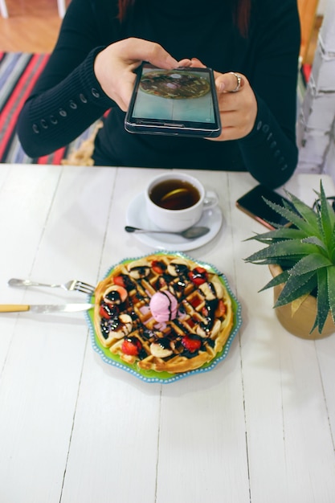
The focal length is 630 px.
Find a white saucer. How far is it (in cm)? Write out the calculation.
Location: (170, 239)
Edge pixels: (127, 222), (217, 233)
Size in the image = √((217 - 127)² + (233 - 222)²) = 91 px
Real size ≈ 13.9 cm
Distance from the camera = focal length × real size / size in the image = 630 × 13.9 / 91 = 96.2 cm
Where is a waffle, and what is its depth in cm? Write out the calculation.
Location: (179, 326)
Edge pixels: (96, 305), (232, 321)
Size in the image = √((232 - 96)² + (321 - 305)²) = 137 px
Real size ≈ 18.0 cm
Distance from the camera = focal length × real size / size in the image = 630 × 18.0 / 137 = 82.8 cm
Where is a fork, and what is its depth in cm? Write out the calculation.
Location: (64, 286)
Edge pixels: (8, 281), (95, 288)
Size in the image = √((95 - 8)² + (288 - 281)²) = 87 px
Real size ≈ 12.1 cm
Distance from the camera = focal length × real size / size in the image = 630 × 12.1 / 87 = 87.6 cm
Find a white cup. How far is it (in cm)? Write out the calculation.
Location: (185, 198)
Edge pixels: (145, 202), (217, 199)
Size in the image = √((217 - 145)² + (202 - 199)²) = 72 px
Real size ≈ 10.7 cm
Distance from the camera = focal length × real size / size in the image = 630 × 10.7 / 72 = 93.6 cm
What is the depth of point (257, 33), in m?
1.026
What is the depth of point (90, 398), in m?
0.787
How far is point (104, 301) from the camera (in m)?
0.826
